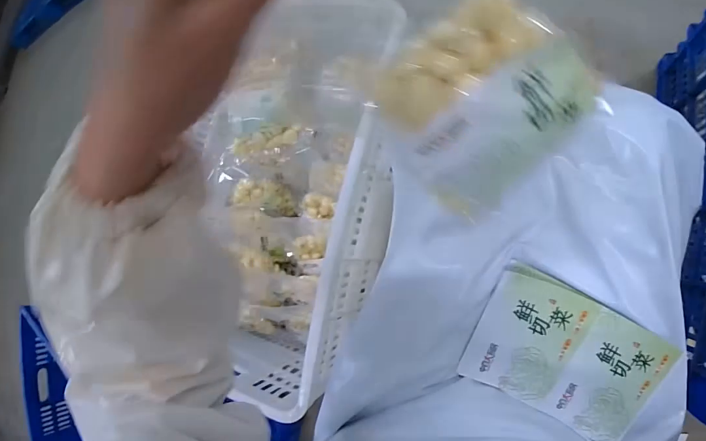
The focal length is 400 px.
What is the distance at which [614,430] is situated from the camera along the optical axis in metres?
0.273

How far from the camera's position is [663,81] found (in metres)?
0.597

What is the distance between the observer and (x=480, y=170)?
0.238 meters

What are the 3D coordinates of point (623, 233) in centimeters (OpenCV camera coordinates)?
(20.5, 0.7, 25.7)

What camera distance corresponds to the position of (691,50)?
46.0 cm

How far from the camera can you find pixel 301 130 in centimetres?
68.3

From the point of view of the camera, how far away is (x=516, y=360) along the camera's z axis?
1.080 feet

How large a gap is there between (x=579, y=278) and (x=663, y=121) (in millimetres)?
153

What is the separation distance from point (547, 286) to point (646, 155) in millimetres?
138

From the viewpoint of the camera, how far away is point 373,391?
351mm

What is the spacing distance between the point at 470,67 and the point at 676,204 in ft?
0.693

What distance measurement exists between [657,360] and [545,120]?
0.228 meters

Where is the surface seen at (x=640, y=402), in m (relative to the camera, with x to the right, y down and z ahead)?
(0.244, 0.162, 0.259)

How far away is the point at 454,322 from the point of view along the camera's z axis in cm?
32.0

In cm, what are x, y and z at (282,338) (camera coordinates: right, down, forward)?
(-15.1, 23.3, 78.7)

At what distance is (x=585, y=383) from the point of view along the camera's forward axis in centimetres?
29.2
